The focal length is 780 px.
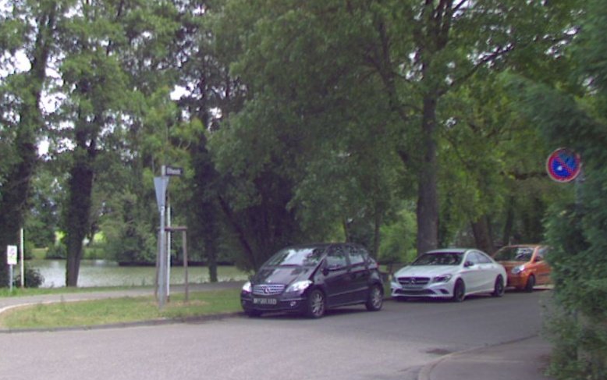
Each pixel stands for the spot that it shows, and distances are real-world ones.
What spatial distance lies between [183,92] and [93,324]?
28157 mm

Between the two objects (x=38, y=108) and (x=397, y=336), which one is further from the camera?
(x=38, y=108)

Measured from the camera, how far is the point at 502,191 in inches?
1155

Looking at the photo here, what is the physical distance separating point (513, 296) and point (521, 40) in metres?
6.89

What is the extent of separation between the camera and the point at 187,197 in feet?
149

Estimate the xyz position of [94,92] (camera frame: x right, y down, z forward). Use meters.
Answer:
(-8.34, -3.83, 30.36)

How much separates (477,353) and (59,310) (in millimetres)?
9205

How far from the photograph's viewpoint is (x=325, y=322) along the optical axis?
50.6 ft

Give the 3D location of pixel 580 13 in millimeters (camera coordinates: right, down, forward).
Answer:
(2985, -1904, 9626)

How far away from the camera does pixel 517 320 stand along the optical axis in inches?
672

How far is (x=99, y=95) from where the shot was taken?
3048cm

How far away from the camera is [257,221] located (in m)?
42.2

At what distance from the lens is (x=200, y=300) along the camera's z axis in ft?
67.2

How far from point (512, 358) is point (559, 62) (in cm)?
1609

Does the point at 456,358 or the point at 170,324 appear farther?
the point at 170,324

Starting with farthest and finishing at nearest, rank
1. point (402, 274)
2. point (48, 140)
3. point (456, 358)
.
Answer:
1. point (48, 140)
2. point (402, 274)
3. point (456, 358)

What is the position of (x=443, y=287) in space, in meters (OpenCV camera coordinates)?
(3.48, 2.48, 21.39)

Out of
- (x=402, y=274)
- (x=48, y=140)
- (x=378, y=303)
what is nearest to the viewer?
(x=378, y=303)

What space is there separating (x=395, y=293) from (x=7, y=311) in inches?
423

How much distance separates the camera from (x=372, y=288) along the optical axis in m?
18.5

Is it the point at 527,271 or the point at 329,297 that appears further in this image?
the point at 527,271

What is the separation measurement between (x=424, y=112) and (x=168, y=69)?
56.7 feet

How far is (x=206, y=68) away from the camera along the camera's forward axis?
133 ft
